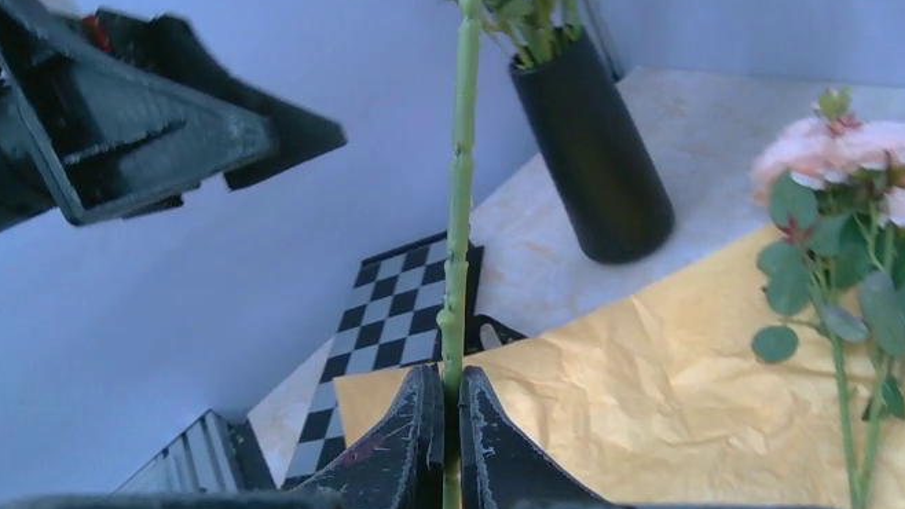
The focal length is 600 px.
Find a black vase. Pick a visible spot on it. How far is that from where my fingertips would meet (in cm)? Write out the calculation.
Where the fingertips would meet: pixel (451, 380), depth: about 14.9 cm
Black vase: pixel (603, 171), depth: about 51.6 cm
Ahead = object depth - fingertip depth = 51.6 - 14.9 = 36.7 cm
Right of the fingertips: about 12.2 cm
Down from the fingertips: about -13.1 cm
Total distance = sqrt(ahead^2 + right^2 + down^2) = sqrt(36.7^2 + 12.2^2 + (-13.1)^2) = 40.8 cm
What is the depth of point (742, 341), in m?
0.457
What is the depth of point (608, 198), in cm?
53.2
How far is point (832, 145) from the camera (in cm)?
43.5
